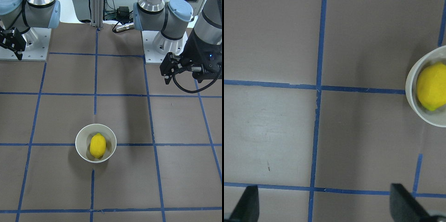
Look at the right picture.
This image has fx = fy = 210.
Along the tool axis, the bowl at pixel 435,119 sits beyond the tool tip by twenty-seven centimetres.
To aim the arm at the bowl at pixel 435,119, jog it twenty-four centimetres to the right and one centimetre up.
